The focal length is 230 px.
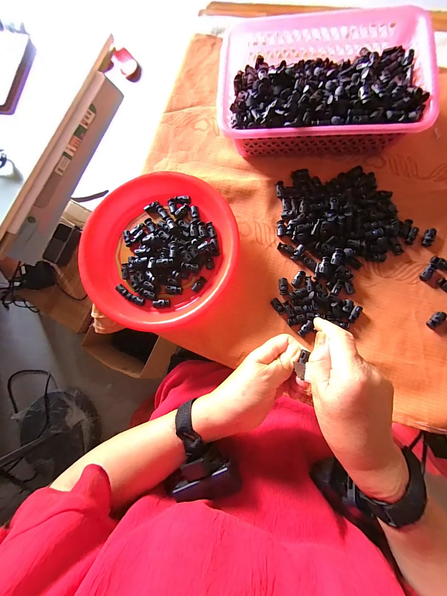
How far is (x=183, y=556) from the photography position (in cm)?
17.7

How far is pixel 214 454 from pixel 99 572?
120 mm

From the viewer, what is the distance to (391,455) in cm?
21.6

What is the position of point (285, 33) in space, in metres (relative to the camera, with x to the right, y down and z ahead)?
(0.102, -0.441, 0.379)

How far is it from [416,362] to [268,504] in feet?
0.932

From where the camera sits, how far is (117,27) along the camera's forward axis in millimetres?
1033

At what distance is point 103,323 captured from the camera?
1.461ft

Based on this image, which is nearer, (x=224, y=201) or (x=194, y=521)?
(x=194, y=521)

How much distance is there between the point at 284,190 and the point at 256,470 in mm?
410

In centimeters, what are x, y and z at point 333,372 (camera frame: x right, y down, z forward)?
(10.8, 7.3, 22.3)

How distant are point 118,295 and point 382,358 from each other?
422 millimetres

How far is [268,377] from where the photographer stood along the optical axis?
24.1 centimetres

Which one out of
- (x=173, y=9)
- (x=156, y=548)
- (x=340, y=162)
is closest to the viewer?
(x=156, y=548)

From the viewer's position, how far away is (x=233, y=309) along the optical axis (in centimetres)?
37.5

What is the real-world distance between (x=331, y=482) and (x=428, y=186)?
0.453m

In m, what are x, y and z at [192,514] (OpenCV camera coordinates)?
(-0.028, 0.199, 0.209)

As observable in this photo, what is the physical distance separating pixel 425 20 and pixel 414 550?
65.7 centimetres

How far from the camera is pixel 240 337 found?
14.43 inches

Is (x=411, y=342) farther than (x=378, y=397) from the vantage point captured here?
Yes

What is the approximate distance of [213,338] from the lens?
0.365 metres

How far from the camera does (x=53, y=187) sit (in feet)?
1.828

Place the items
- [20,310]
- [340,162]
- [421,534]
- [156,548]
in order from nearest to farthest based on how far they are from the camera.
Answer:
[156,548]
[421,534]
[340,162]
[20,310]
